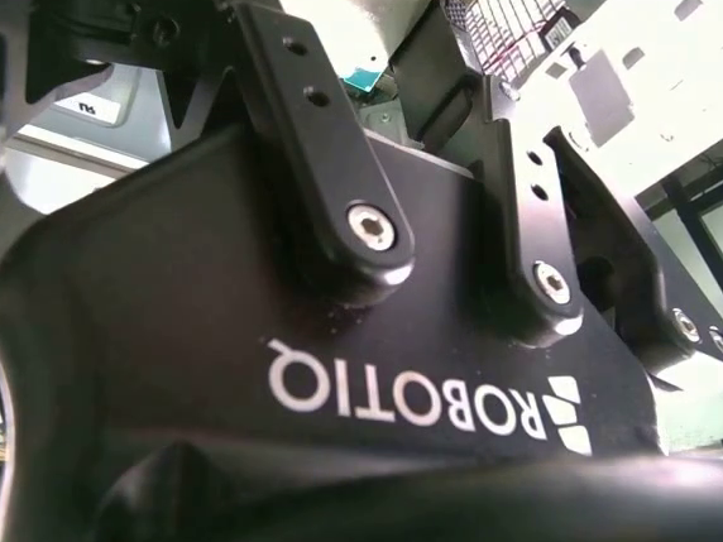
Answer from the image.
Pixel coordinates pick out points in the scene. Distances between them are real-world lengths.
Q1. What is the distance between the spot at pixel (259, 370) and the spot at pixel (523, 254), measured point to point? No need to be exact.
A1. About 50 millimeters, straight-line.

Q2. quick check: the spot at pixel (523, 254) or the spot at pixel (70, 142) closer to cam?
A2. That's the spot at pixel (523, 254).

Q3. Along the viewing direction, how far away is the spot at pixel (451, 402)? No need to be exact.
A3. Maybe 73 millimeters.

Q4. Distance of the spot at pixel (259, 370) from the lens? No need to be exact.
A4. It's roughly 63 millimeters from the lens.

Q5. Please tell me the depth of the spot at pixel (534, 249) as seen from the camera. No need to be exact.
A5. Roughly 90 millimeters.

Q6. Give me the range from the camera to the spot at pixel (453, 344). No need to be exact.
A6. 79 millimeters or so.

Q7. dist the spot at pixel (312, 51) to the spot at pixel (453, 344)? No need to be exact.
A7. Approximately 59 millimeters.

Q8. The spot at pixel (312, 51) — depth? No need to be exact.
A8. It's roughly 93 millimeters from the lens.

